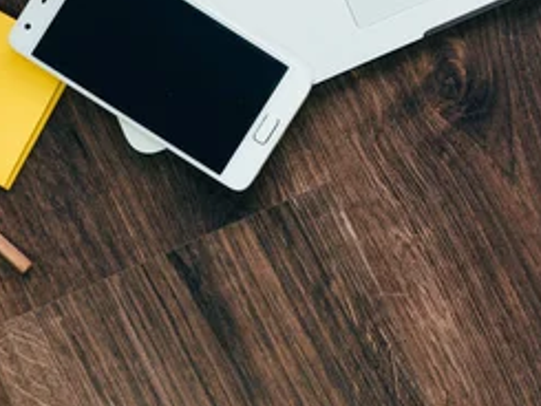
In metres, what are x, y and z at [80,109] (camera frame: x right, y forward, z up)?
(-0.12, 0.71, 0.06)

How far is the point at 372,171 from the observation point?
2.31 feet

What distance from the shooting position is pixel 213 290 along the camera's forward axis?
716 millimetres

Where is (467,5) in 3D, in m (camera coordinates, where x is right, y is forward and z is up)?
(0.12, 0.67, 0.12)

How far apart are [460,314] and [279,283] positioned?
0.12m

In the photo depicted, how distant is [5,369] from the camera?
727 millimetres

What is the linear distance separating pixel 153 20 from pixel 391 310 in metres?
0.24

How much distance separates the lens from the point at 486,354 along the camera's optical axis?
704 mm

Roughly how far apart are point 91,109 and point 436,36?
228 millimetres

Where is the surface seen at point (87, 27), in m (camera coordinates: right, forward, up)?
(-0.11, 0.69, 0.11)

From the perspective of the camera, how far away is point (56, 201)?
717mm

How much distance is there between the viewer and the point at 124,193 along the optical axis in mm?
714

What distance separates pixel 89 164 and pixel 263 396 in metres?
0.19

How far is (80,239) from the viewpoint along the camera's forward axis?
0.72 m

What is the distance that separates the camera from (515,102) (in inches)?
27.5

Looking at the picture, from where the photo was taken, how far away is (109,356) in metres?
0.72

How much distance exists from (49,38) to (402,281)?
273 millimetres

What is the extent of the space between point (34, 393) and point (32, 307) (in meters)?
0.06
